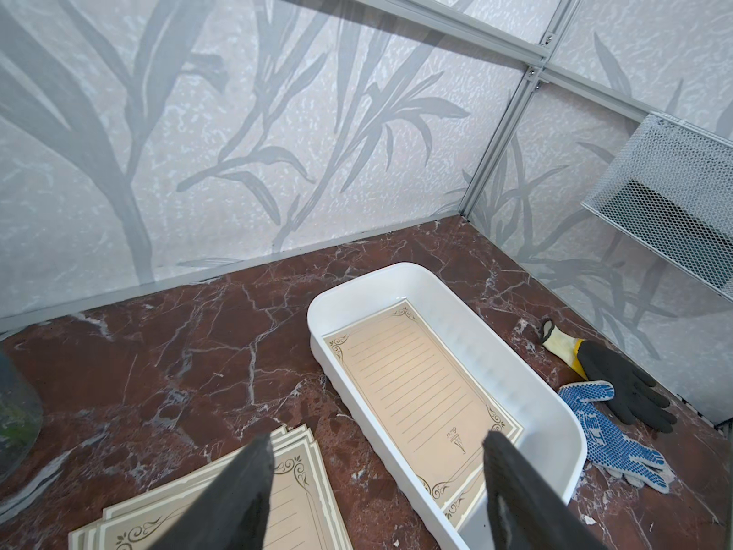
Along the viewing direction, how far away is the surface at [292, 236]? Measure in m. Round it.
About 0.60 metres.

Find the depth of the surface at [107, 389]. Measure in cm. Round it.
About 35 centimetres.

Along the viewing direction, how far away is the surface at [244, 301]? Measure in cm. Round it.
About 48 centimetres.

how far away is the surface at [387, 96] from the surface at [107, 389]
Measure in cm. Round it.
About 55 centimetres.

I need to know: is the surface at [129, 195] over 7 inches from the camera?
Yes.

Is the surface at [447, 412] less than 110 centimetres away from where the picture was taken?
Yes.

